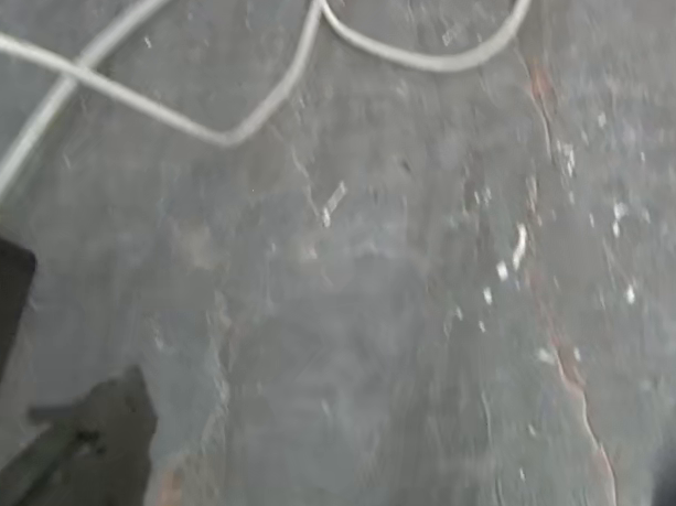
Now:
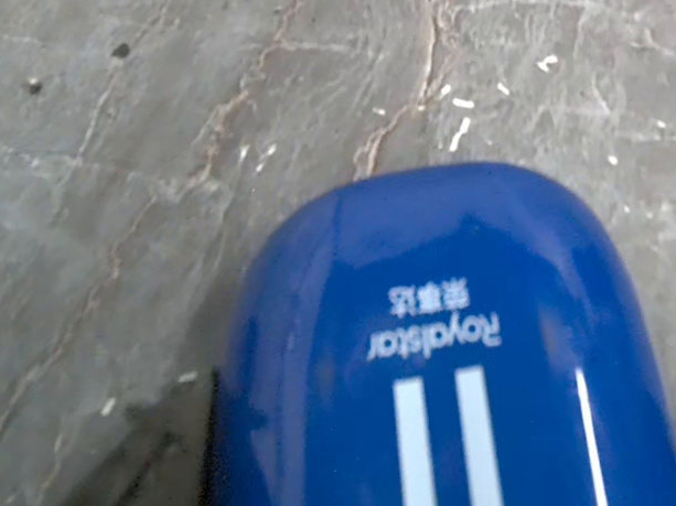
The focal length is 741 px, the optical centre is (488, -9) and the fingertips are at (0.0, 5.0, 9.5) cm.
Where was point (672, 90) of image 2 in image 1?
[663, 118]
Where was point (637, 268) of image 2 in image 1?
[665, 204]
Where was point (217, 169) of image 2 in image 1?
[468, 207]
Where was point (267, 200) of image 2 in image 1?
[496, 215]
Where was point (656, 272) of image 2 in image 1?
[672, 201]
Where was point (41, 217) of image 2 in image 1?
[401, 247]
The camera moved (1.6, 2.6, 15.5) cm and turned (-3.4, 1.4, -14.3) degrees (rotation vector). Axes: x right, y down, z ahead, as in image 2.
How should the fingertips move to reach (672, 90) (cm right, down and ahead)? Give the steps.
Match in image 1: (663, 118)
Lens distortion: small, but non-square pixels can throw off triangulation
Depth by eye: about 13.8 cm
Right of the camera = (x - centre x) * depth / focal length = (672 - 488) * 13.8 / 741 = 3.4 cm
Down from the camera = (y - centre y) * depth / focal length = (90 - (-9)) * 13.8 / 741 = 1.8 cm
Offset = (right, down, depth) - fingertips = (3.4, 1.8, 13.8) - (0.0, 5.0, 9.5) = (3.4, -3.2, 4.3) cm
Is that point where the fingertips would close? no
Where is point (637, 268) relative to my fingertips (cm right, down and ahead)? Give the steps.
Match in image 1: (665, 204)
Lens distortion: small, but non-square pixels can throw off triangulation
Depth by eye: about 12.1 cm
Right of the camera: about 2.4 cm
Down from the camera: about 4.2 cm
Offset = (right, down, depth) - fingertips = (2.4, 4.2, 12.1) - (0.0, 5.0, 9.5) = (2.4, -0.8, 2.6) cm
Is that point where the fingertips would close? no
